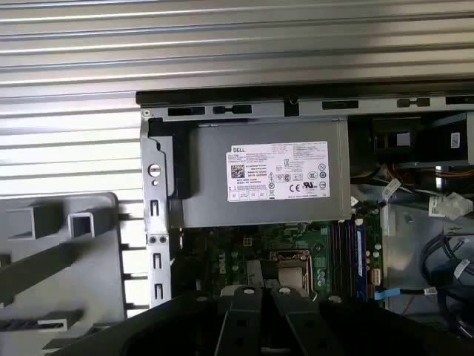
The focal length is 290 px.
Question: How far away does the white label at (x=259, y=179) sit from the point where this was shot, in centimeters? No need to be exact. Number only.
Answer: 22

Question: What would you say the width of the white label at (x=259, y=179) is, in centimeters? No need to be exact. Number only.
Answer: 4

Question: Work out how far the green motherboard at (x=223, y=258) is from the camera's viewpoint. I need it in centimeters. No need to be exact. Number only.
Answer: 37

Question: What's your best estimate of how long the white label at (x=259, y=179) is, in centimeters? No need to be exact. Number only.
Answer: 8

